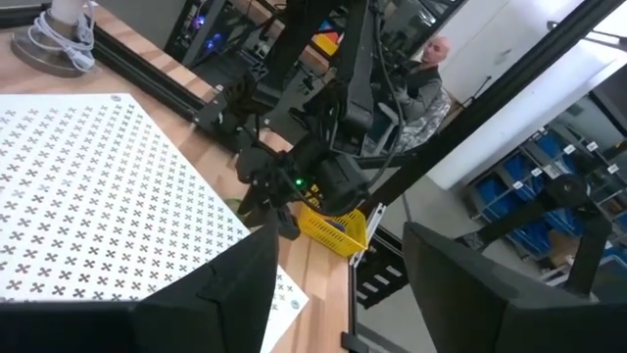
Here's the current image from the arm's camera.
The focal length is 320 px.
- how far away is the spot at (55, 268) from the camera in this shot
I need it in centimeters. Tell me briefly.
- The estimated depth of the spot at (55, 268) from the camera is 21.3 cm.
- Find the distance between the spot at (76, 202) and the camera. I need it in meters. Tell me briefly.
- Relative to the camera, the spot at (76, 202) sits at a depth of 0.252 m.
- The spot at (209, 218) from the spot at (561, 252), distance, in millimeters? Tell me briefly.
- Measured in 3D, the distance from the spot at (209, 218) to the spot at (561, 252) is 5558 mm.
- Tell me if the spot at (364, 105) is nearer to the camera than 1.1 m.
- Yep
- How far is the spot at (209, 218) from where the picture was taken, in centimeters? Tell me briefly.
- From the viewpoint of this photo, the spot at (209, 218) is 32.6 cm away.
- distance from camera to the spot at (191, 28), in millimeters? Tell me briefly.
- From where the picture was taken, the spot at (191, 28) is about 2270 mm away.
